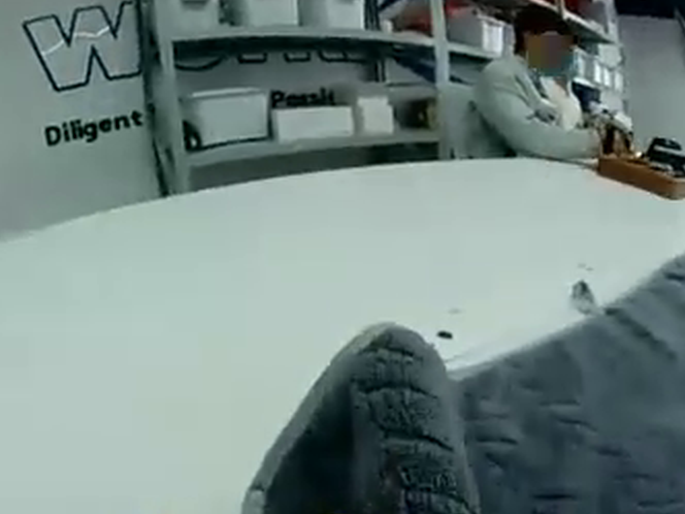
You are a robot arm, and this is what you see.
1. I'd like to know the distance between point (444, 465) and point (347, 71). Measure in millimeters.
about 2930 millimeters
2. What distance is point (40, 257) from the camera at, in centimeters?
about 46.2 centimeters
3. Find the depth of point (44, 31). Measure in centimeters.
about 168.1 centimeters
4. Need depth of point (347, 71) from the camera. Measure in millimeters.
about 2744 millimeters
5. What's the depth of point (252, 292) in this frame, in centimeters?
about 33.6 centimeters
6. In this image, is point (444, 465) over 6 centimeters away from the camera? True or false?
true
